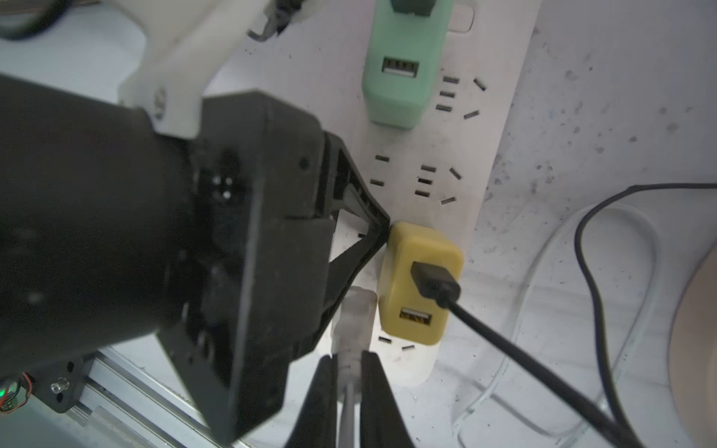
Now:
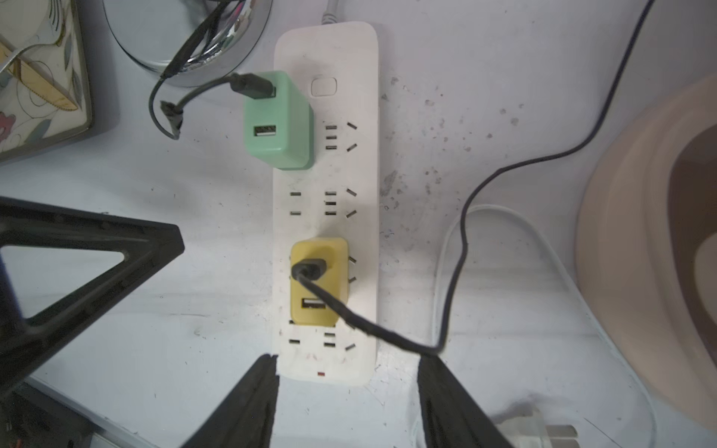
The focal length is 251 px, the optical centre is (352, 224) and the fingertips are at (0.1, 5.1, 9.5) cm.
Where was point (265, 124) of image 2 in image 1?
[405, 57]
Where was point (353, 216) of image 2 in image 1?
[449, 204]
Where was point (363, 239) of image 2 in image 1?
[455, 234]
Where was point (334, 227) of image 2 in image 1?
[423, 211]
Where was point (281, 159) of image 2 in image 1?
[400, 112]
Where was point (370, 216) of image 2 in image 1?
[471, 209]
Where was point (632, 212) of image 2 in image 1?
out of view
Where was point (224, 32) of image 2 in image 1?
out of view
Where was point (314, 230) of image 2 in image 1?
[397, 210]
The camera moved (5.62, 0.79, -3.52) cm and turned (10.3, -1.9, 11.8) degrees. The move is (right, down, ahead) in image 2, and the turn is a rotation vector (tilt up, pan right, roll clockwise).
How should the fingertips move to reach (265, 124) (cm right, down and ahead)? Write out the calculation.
In image 1: (405, 57)
Lens distortion: small
Without the rotation = (405, 57) rotated by (-10.3, 1.9, -11.8) degrees = (380, 108)
Shift in x = 380 - 265 = 115 px
Pixels from centre = 380 - 352 = 28 px
Depth = (focal length × move right - pixels from centre × move ahead) / shift = (251 × 5.62 - 28 × (-3.52)) / 115 = (1410.62 - (-98.56)) / 115 = 1509.18 / 115 = 13.1 cm
Right of the camera ≈ -4.5 cm
Down from the camera ≈ -4.9 cm
Offset = (right, down, depth) - fingertips = (-4.5, -4.9, 13.1) - (0.1, 5.1, 9.5) = (-4.6, -10.0, 3.6) cm
Is that point where the fingertips would close? no
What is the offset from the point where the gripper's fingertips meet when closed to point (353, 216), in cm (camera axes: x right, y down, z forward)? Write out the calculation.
In image 1: (449, 204)
Lens distortion: small
Without the rotation = (449, 204) rotated by (-10.3, 1.9, -11.8) degrees = (457, 228)
Shift in x = 457 - 353 = 104 px
Pixels from centre = 457 - 352 = 105 px
Depth = (focal length × move right - pixels from centre × move ahead) / shift = (251 × 5.62 - 105 × (-3.52)) / 104 = (1410.62 - (-369.6)) / 104 = 1780.22 / 104 = 17.1 cm
Right of the camera = (x - centre x) × depth / focal length = (353 - 352) × 17.1 / 251 = 0.1 cm
Down from the camera = (y - centre y) × depth / focal length = (216 - 224) × 17.1 / 251 = -0.5 cm
Offset = (right, down, depth) - fingertips = (0.1, -0.5, 17.1) - (0.1, 5.1, 9.5) = (0.0, -5.6, 7.6) cm
Is that point where the fingertips would close? no
